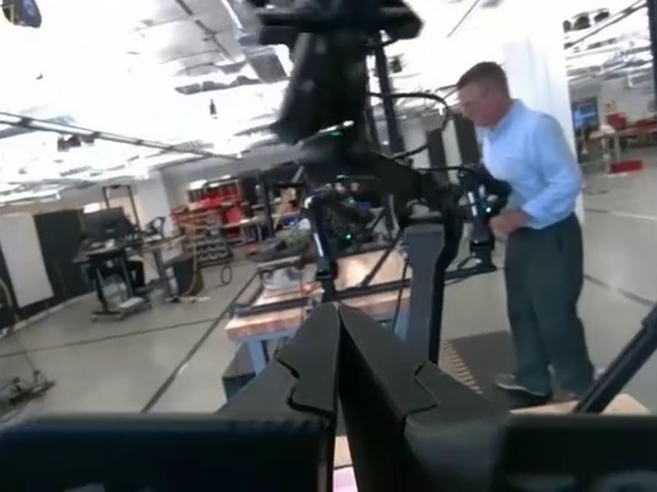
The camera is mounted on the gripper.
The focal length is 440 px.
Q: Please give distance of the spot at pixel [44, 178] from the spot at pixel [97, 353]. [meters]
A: 2.098 meters
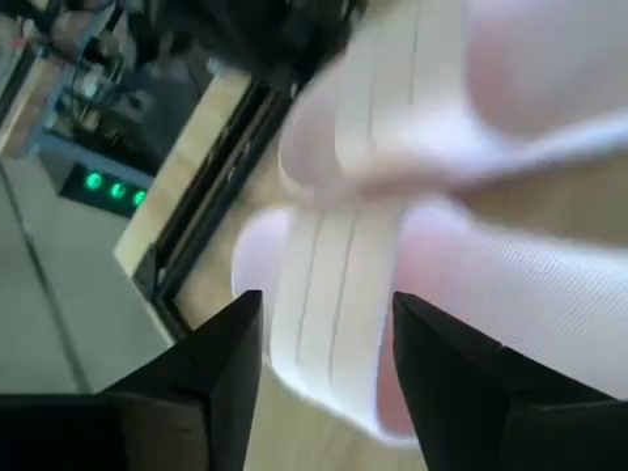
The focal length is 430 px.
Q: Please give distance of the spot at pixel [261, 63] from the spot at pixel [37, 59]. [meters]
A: 1.053 meters
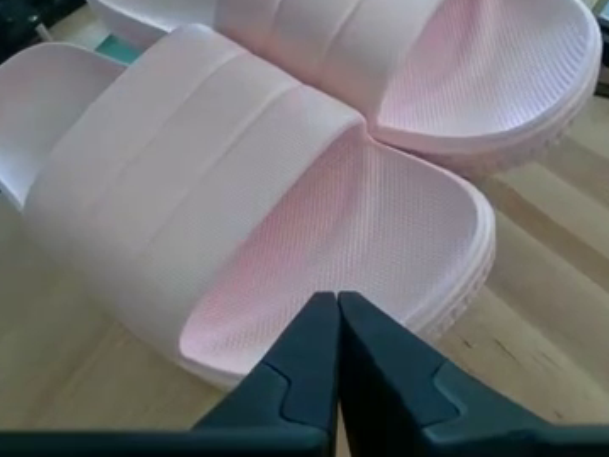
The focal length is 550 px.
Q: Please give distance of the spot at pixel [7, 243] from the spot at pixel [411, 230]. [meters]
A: 0.187 meters
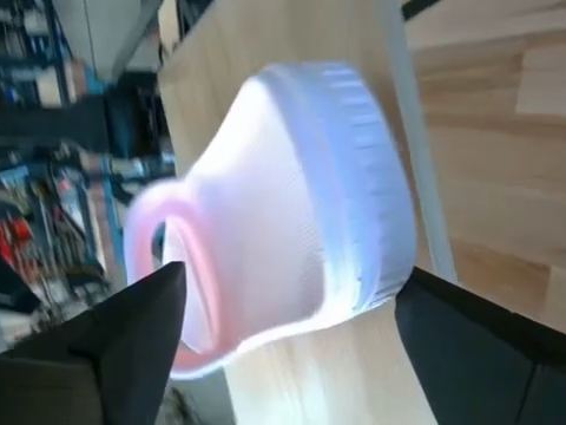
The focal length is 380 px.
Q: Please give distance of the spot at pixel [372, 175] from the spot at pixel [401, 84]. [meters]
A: 0.044 meters
